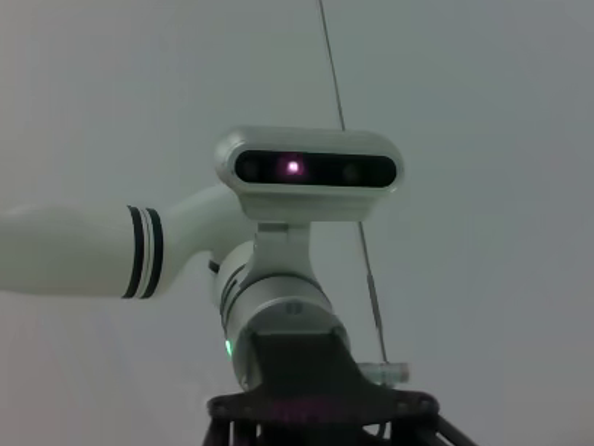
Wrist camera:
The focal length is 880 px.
The camera is separated from the surface at (264, 53) by 30 in.
The range from the camera to the surface at (95, 335) is 31 in.
The distance between the lens and the surface at (213, 73) is 30 in.
Seen from the camera, the surface at (41, 319) lies at a depth of 30 in.
